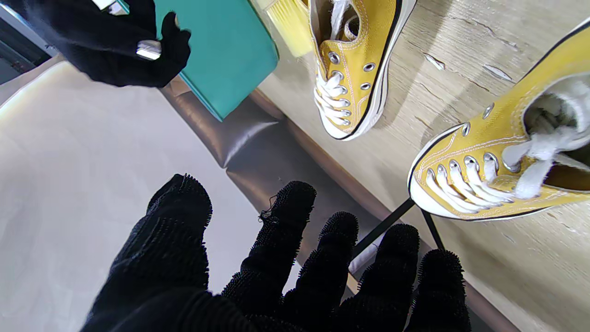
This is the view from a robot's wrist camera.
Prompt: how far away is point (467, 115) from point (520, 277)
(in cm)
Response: 21.8

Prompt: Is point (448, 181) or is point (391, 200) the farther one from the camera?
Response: point (391, 200)

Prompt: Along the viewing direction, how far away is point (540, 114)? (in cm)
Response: 11.4

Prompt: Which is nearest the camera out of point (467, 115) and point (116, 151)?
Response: point (467, 115)

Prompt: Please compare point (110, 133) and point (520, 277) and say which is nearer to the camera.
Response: point (520, 277)

